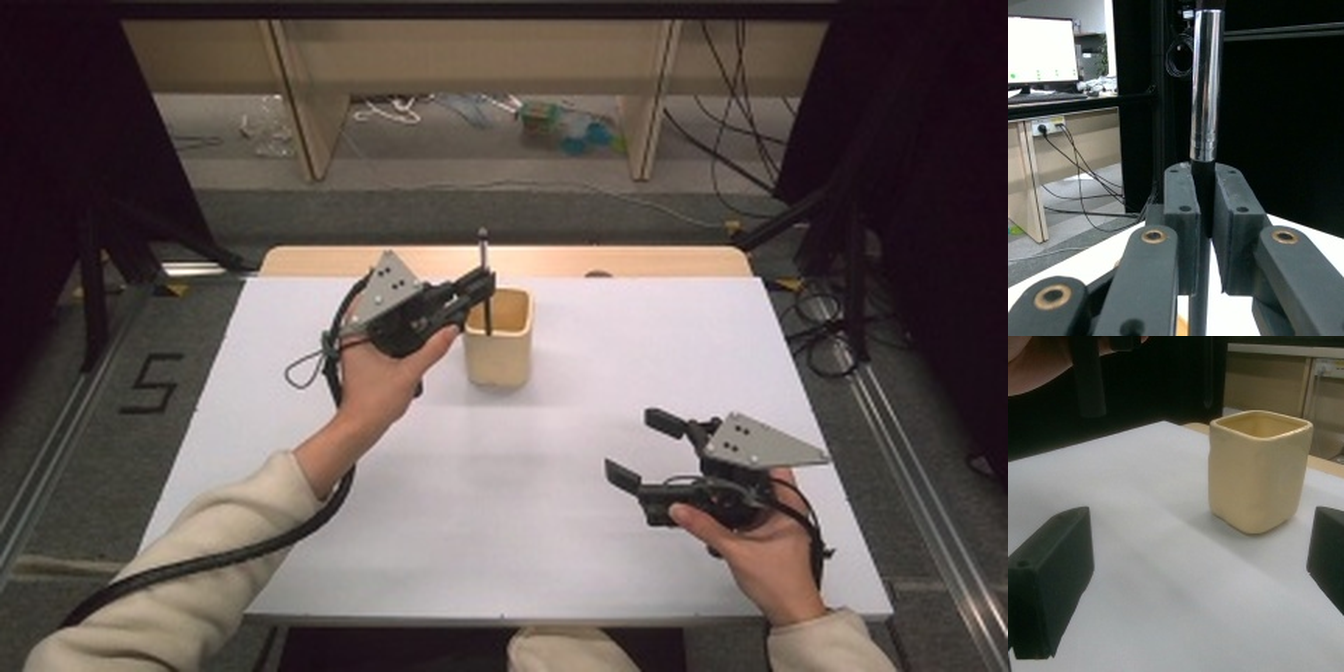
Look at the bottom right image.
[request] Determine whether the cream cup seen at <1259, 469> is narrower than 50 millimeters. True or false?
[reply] false
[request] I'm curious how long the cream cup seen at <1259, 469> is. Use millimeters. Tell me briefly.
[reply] Physically, the cream cup seen at <1259, 469> is about 140 millimeters in length.
